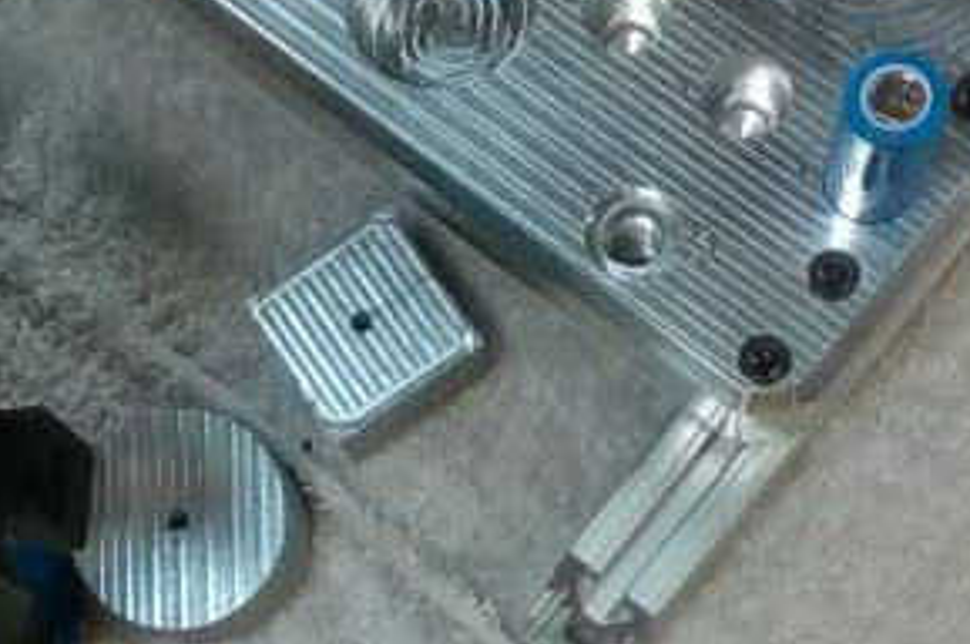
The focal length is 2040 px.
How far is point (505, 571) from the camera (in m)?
0.463
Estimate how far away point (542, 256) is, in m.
0.419
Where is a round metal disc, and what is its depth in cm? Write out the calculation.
Position in the image: (199, 524)
Edge pixels: (176, 636), (217, 418)
Apparent span = sqrt((217 - 176)^2 + (636 - 418)^2) = 222 px
Physical span ≈ 4.9 cm
Distance = focal length * physical span / apparent span = 2040 * 4.9 / 222 = 45.0 cm
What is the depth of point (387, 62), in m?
0.429
